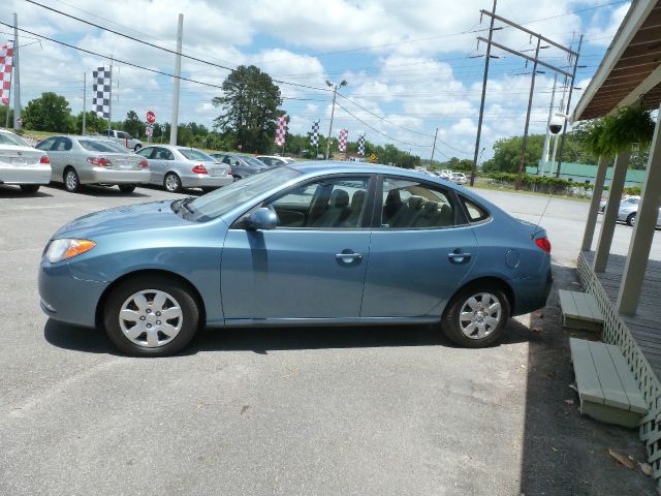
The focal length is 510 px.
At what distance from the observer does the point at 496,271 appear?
4.56 m

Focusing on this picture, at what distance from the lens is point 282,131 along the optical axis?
36.7 m

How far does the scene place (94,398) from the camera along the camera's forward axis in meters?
3.24

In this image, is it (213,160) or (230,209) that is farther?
(213,160)

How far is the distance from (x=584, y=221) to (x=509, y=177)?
128ft

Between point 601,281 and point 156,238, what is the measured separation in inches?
224

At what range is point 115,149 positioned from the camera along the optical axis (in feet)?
44.0

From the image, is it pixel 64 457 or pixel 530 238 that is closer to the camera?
pixel 64 457

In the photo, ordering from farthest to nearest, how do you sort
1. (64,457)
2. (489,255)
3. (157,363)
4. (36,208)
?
(36,208)
(489,255)
(157,363)
(64,457)

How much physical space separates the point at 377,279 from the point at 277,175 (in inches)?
51.6

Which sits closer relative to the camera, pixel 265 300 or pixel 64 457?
pixel 64 457

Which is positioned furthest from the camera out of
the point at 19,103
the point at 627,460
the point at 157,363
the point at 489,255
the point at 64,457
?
the point at 19,103

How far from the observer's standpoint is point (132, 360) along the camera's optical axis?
3.81 metres

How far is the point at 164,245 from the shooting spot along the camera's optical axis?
3.71m

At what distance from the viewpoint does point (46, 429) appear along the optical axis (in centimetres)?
286

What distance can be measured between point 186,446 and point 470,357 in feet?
8.82

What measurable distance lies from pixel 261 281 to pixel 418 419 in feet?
5.01

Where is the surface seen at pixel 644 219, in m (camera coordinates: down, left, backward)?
(-0.26, -2.89, -4.65)

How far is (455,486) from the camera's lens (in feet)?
8.93

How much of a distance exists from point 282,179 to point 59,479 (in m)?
2.69

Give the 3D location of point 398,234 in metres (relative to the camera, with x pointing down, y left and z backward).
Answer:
(-0.12, -0.57, -4.30)

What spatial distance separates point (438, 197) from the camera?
15.0ft

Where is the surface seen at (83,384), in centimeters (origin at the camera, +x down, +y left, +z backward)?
(91, 165, -339)
